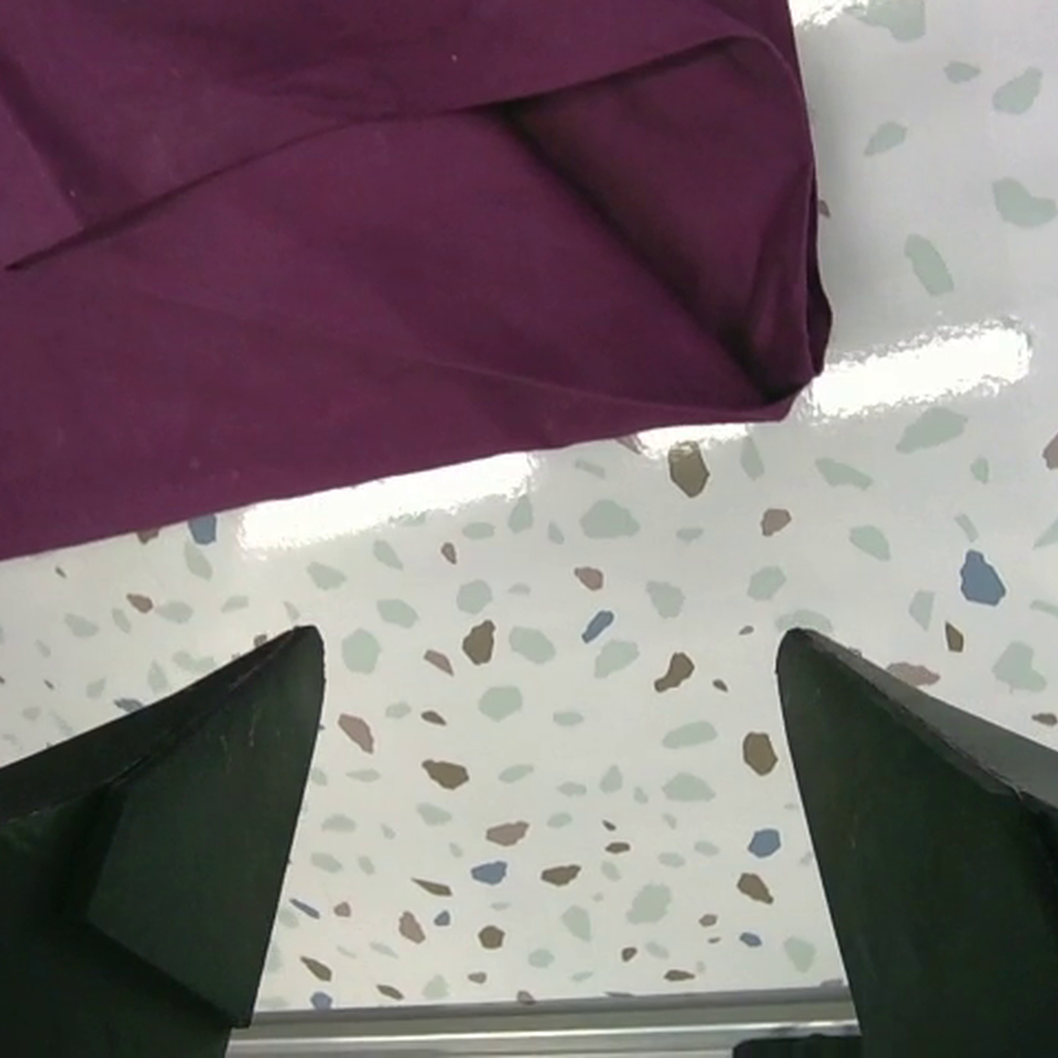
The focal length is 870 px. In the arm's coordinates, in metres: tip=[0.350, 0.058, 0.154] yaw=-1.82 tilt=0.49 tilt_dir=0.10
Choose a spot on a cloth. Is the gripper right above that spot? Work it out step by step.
Cloth: pixel (179, 258)
Where the gripper would land: (633, 422)
Gap right in the image ≈ -0.142 m
Gap up in the image ≈ 0.048 m
Image right, in the arm's axes = (cos(yaw), sin(yaw)) = (cos(-1.82), sin(-1.82)) = (-0.247, -0.969)
Image up, in the arm's axes = (-sin(yaw), cos(yaw)) = (0.969, -0.247)
Move = gap right · image right + gap up · image up = -0.142 · (-0.247, -0.969) + 0.048 · (0.969, -0.247) = (0.082, 0.126) m
New position = tip + move = (0.350, 0.058) + (0.082, 0.126) = (0.432, 0.184) m
Length of the move = √(0.082² + 0.126²) = 0.150 m
Lined up (within 0.02 m)? 0.150 ≥ 0.02, so no
